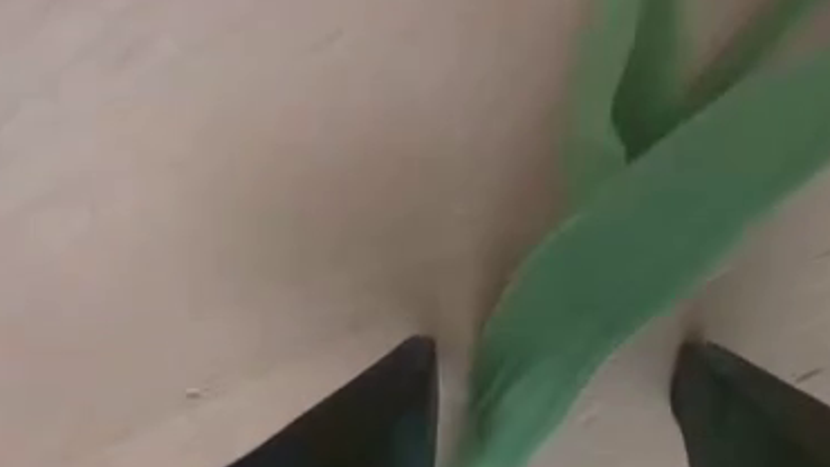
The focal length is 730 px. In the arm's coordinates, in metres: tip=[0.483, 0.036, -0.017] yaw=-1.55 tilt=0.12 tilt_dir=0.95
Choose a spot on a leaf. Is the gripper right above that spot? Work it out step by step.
Leaf: pixel (642, 243)
Going straight down, the gripper lands at: (559, 376)
Offset right in the picture ≈ 0.011 m
Offset up in the picture ≈ 0.022 m
Picture right, in the arm's axes = (cos(yaw), sin(yaw)) = (cos(-1.55), sin(-1.55)) = (0.021, -1.000)
Picture up, in the arm's axes = (-sin(yaw), cos(yaw)) = (1.000, 0.021)
Move = offset right × picture right + offset up × picture up = 0.011 × (0.021, -1.000) + 0.022 × (1.000, 0.021) = (0.022, -0.011) m
New position = tip + move = (0.483, 0.036) + (0.022, -0.011) = (0.505, 0.025) m
Distance to move = √(0.022² + (-0.011)²) = 0.025 m
Lined up (within 0.02 m)? 0.025 ≥ 0.02, so no
